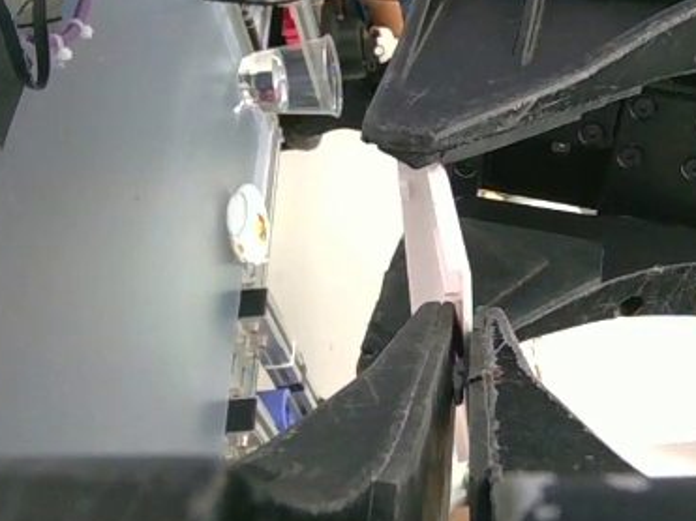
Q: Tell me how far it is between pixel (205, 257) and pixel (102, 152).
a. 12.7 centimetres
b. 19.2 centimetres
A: b
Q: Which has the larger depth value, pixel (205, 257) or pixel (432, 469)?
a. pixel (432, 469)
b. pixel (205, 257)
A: b
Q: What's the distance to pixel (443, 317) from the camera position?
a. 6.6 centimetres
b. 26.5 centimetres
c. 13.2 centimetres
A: c
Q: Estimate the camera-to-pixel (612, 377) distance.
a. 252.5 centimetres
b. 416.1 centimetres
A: a
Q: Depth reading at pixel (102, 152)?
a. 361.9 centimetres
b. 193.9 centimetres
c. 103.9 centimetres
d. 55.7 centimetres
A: d
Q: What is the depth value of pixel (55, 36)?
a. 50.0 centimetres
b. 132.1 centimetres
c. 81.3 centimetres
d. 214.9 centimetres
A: a
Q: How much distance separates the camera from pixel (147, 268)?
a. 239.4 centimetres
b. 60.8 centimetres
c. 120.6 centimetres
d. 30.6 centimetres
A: b
